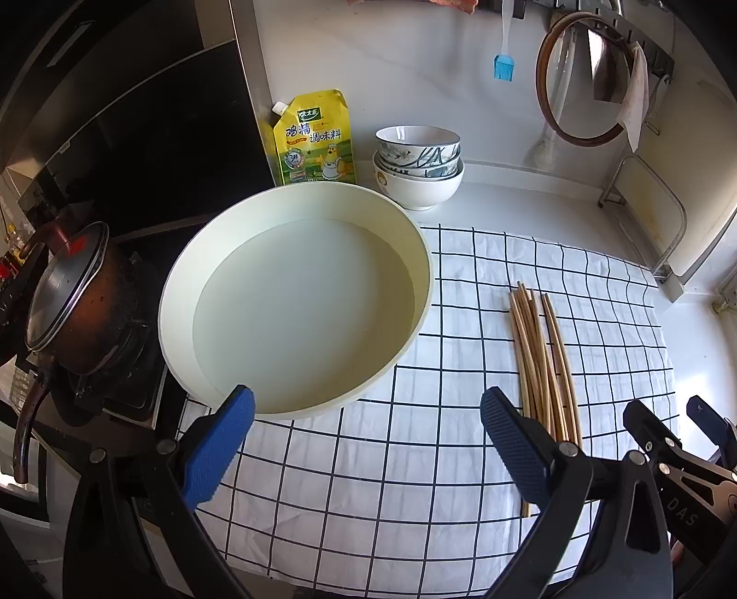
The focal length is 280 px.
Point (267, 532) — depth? Approximately 7.6 inches
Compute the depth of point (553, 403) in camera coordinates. Approximately 9.5 inches
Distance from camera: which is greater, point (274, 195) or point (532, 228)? Point (532, 228)
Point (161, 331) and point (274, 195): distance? Approximately 8.7 inches
